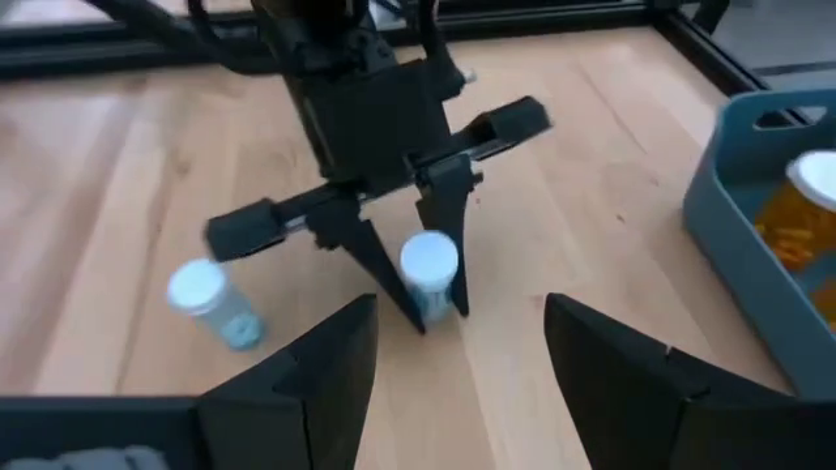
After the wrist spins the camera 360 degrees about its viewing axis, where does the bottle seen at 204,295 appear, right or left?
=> Left.
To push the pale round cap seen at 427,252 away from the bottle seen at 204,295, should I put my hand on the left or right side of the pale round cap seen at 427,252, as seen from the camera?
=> Left.
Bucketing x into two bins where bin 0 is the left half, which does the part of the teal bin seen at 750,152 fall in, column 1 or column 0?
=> Column 1.
